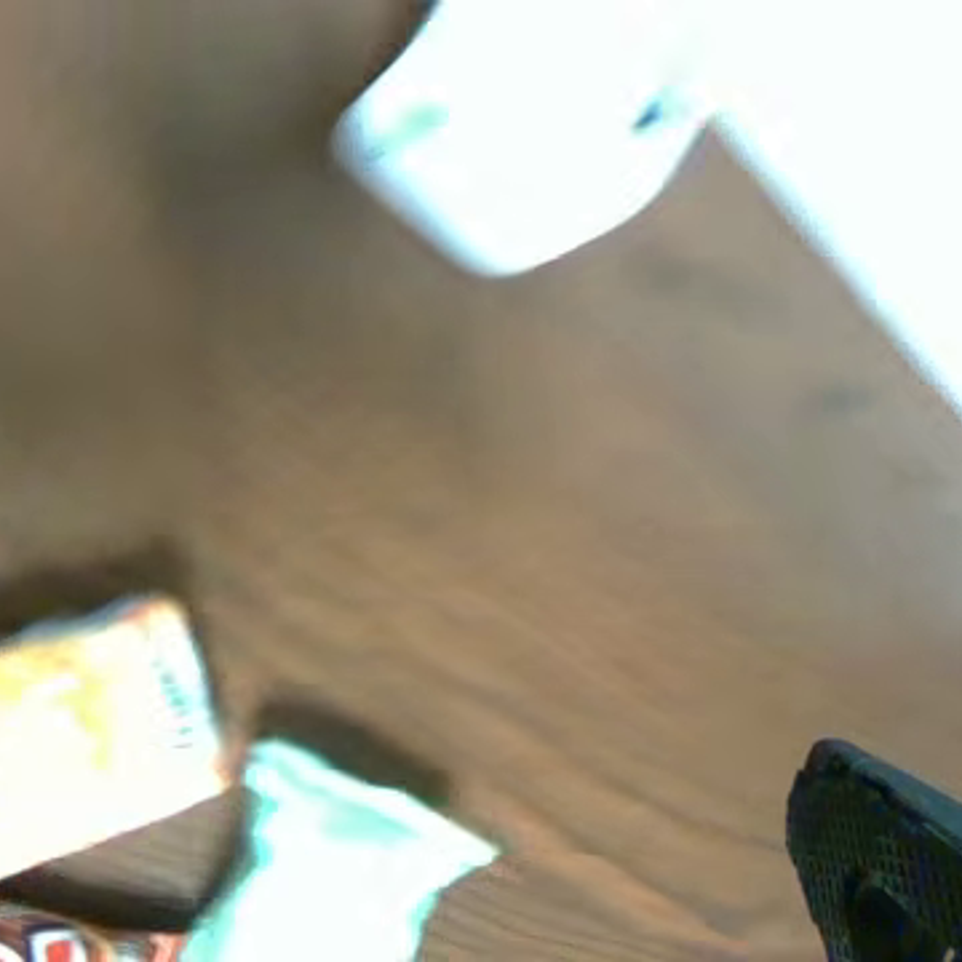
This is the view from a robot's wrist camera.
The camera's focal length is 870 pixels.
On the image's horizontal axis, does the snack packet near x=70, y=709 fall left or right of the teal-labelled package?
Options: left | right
left
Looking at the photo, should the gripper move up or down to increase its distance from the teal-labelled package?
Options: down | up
up
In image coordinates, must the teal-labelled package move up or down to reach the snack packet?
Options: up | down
up
